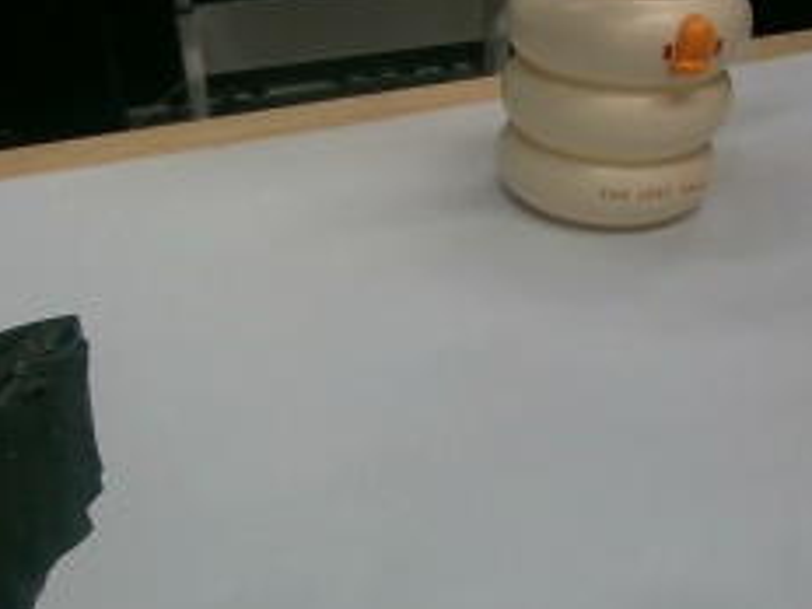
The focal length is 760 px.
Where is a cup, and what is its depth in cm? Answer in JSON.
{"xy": [628, 29], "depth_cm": 29.4}
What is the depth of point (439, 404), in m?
0.252
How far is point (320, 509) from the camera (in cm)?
21.7
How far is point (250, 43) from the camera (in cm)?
173.7
